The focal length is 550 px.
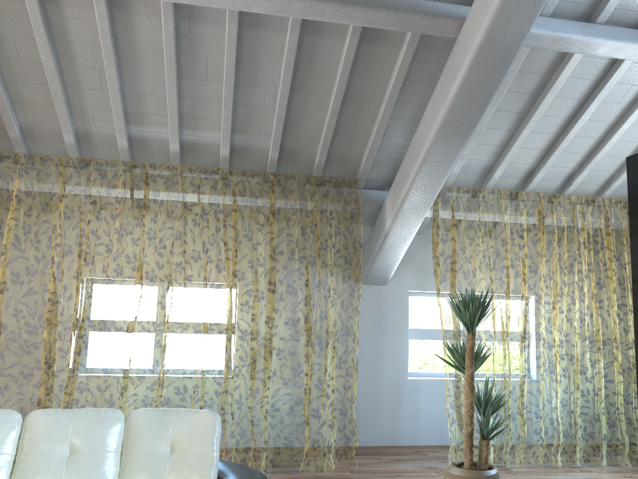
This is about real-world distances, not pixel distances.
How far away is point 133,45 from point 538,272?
390 inches

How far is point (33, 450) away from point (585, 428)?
11.2 meters

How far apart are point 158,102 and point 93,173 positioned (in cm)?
679

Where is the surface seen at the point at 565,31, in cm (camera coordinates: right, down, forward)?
(169, -142, 378)

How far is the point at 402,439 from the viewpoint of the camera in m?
5.74

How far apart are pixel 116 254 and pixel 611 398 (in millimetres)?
10322

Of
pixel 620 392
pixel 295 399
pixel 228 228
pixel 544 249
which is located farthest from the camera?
pixel 544 249

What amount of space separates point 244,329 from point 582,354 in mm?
6992

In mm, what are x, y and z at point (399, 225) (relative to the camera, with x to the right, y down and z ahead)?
(728, -127, 4989)

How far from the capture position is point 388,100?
4.42 metres

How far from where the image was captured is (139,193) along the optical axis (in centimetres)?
1055

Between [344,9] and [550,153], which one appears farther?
[550,153]

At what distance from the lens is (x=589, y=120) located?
482 centimetres

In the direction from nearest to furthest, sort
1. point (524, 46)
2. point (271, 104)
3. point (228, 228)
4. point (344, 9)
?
point (344, 9) → point (524, 46) → point (271, 104) → point (228, 228)

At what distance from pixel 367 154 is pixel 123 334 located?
7011 millimetres

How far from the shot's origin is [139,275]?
14.7m

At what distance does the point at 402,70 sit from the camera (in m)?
4.18

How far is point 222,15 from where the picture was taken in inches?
149

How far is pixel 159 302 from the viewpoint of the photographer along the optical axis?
34.1 feet

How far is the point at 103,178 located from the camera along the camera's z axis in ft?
34.5

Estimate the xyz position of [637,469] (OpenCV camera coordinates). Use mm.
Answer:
(2927, 2109, 5075)

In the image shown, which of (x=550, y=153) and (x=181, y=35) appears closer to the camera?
(x=181, y=35)

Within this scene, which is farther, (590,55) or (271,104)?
(271,104)
